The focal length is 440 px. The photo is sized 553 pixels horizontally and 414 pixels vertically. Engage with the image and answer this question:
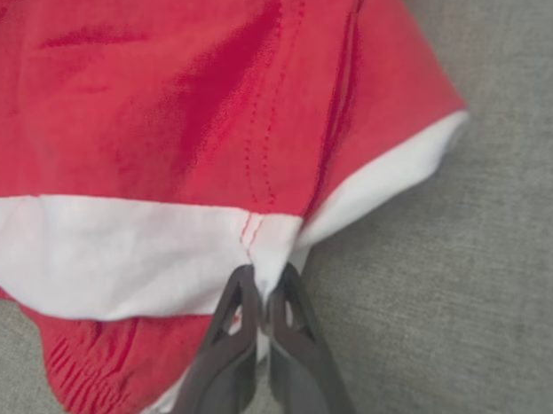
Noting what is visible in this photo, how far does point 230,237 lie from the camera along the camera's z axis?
0.108 m

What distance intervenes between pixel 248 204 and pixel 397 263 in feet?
0.133

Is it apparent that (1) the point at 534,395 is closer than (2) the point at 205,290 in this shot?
Yes

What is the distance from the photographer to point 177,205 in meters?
0.111

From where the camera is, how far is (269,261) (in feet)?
0.324

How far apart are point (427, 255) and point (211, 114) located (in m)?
0.064

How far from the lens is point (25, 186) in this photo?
142 millimetres

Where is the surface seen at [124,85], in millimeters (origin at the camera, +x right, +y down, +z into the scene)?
(-39, -31, 110)

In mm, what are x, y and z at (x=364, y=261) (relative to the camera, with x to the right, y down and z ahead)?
(23, 15, 115)

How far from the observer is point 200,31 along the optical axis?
11.1cm

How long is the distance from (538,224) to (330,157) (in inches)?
1.92

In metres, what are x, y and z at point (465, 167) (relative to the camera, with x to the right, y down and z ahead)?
(0.048, -0.010, 0.113)

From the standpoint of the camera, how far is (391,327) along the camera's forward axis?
4.13 inches

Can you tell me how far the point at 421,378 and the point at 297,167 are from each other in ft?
0.182

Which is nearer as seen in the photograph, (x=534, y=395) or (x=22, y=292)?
(x=534, y=395)

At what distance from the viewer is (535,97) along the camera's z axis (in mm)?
113

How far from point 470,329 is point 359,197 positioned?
0.126 ft

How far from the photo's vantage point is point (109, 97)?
111 millimetres

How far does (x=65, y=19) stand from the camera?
119 mm

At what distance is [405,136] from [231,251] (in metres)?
0.049
